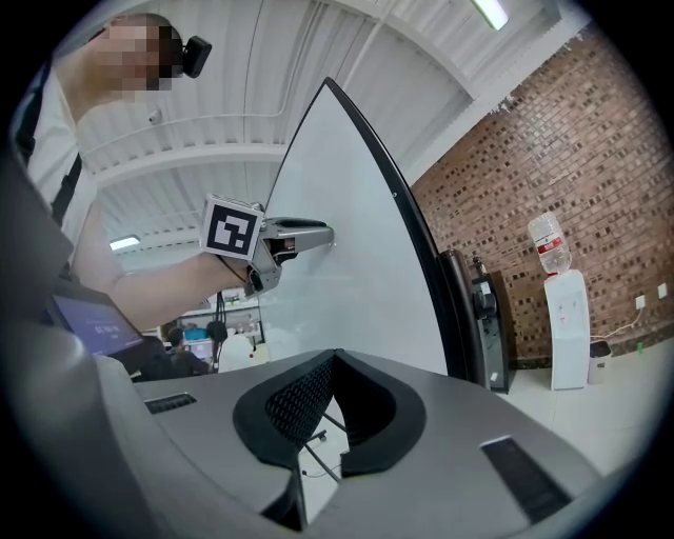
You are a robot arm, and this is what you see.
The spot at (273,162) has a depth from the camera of 2.04 m.
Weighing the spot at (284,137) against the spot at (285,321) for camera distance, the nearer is the spot at (285,321).
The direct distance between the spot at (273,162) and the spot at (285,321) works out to 2.38 m.
